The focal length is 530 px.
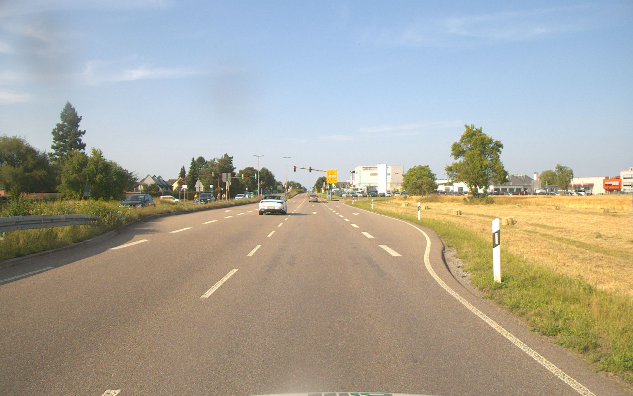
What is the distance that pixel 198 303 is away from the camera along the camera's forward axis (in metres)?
7.36

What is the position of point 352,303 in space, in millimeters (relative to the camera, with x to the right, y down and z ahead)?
(442, 1469, 7536)

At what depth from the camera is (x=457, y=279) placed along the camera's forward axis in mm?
9821

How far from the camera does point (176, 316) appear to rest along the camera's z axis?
6.55 m

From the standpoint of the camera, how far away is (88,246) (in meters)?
14.2

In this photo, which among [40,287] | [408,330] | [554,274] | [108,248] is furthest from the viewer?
[108,248]

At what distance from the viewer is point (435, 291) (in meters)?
8.62

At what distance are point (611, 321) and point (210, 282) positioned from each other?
5.96 metres

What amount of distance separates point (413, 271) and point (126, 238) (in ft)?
33.7

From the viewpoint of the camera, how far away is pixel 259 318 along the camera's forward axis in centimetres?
652

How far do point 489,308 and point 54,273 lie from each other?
766 centimetres

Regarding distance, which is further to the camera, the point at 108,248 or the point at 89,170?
the point at 89,170

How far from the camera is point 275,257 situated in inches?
501

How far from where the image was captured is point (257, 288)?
334 inches

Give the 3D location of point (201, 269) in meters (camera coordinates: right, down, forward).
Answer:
(-2.35, 1.40, 10.44)

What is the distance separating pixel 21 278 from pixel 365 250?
8.31 m

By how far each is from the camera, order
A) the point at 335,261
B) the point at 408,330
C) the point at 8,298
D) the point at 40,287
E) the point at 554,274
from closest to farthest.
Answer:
the point at 408,330 → the point at 8,298 → the point at 40,287 → the point at 554,274 → the point at 335,261

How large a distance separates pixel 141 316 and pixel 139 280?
2.82m

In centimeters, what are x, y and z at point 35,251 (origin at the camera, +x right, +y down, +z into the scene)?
(-615, 117, 1143)

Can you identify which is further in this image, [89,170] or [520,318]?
[89,170]

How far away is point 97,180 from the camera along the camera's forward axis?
7370 cm

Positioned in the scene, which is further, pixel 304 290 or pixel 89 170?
pixel 89 170

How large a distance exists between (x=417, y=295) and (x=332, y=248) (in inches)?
269
